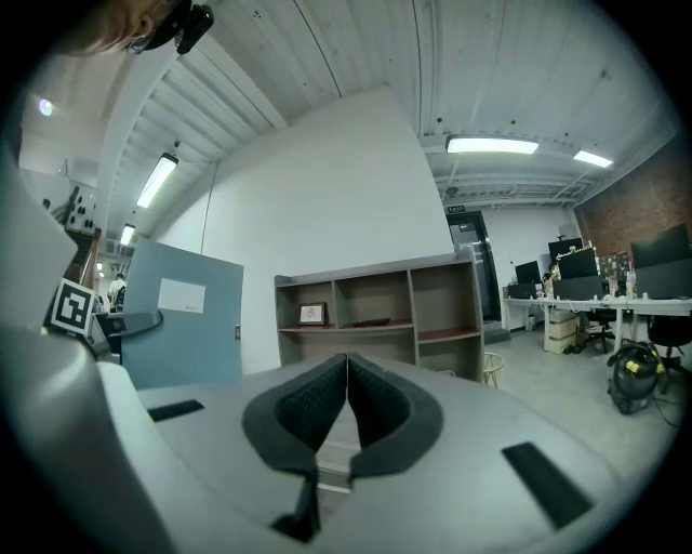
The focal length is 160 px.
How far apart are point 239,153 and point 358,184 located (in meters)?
1.467

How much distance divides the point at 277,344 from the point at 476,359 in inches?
39.35

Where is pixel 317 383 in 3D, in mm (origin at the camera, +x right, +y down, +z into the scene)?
(-15, 55, 73)

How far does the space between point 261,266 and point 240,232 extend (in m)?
0.382

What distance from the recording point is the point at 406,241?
0.733 m

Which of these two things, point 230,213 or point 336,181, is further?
point 230,213

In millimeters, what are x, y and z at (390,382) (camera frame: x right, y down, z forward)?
(21, 50, 67)

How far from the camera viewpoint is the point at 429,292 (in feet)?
2.165

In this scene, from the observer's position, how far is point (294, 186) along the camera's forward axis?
968 millimetres

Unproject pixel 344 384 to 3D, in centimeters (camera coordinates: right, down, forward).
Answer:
(-0.1, 7.5, 9.9)

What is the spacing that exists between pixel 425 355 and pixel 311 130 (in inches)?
64.76

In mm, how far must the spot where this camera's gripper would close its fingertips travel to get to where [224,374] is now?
343

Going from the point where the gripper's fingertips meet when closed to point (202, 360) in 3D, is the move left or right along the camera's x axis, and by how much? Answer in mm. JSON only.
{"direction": "left", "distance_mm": 281}

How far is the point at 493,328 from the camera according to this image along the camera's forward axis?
2.273m

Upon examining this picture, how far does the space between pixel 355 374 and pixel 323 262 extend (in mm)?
772

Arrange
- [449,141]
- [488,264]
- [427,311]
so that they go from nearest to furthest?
[427,311] → [449,141] → [488,264]

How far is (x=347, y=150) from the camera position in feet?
2.904

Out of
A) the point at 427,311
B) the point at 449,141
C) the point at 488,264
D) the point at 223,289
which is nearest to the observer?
the point at 223,289

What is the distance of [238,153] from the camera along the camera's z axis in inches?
50.52

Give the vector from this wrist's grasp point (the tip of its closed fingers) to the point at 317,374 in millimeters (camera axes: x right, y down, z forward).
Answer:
(-8, -1, -30)

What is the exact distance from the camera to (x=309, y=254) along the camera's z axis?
87.6 cm

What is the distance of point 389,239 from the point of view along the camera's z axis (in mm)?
756

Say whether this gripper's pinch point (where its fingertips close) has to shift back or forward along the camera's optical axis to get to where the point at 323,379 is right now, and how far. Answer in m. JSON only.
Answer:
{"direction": "back", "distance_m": 0.028}

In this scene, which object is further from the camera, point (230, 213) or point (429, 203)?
point (230, 213)

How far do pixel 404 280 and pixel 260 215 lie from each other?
1030 mm

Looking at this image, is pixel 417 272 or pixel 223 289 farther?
pixel 417 272

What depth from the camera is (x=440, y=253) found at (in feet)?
2.231
